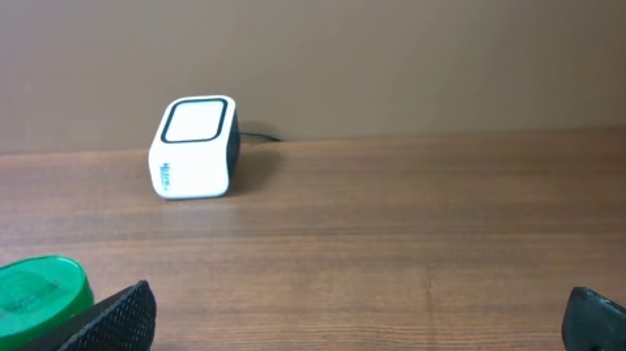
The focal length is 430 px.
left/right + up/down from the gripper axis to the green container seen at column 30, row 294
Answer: 19.6 centimeters left, then 10.9 centimeters down
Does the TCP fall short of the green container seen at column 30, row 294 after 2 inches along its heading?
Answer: Yes
